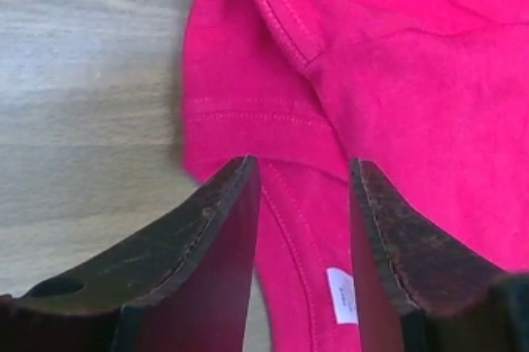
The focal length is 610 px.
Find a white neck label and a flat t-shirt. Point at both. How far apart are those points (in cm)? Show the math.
White neck label: at (338, 296), depth ≈ 26.4 cm
Flat t-shirt: at (526, 96), depth ≈ 28.5 cm
Difference in the image plane ≈ 12.3 cm
Depth difference = 28.5 − 26.4 = 2.1 cm
Total distance = √(difference in the image plane² + depth difference²) = √(12.3² + 2.1²) = 12.5 cm
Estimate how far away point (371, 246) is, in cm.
9.0
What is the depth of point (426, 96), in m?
0.261
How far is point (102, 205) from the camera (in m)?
0.236
